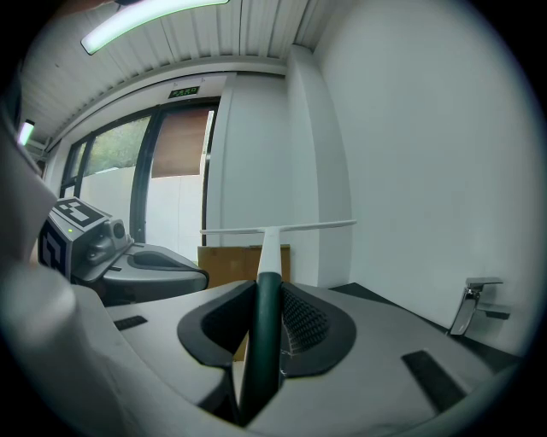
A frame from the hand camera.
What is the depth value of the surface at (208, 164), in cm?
117.9
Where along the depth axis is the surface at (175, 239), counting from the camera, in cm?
113.9
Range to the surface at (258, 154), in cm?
92.6
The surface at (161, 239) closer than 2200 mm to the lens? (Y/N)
Y.
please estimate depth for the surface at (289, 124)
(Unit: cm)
97.1
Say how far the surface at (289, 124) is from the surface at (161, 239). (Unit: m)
1.709
